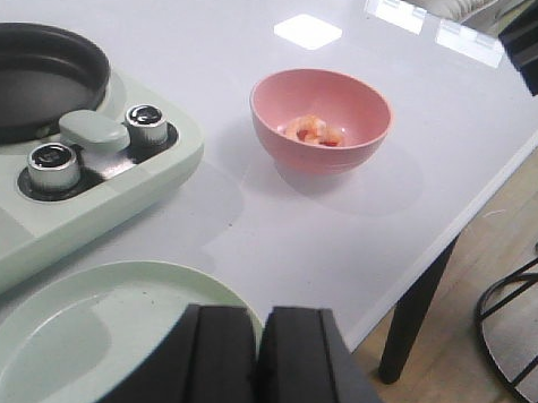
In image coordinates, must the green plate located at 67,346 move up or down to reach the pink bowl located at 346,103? up
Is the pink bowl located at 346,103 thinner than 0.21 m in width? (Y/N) Y.
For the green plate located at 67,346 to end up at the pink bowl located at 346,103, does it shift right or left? right
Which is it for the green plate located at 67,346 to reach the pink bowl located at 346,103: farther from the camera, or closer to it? farther
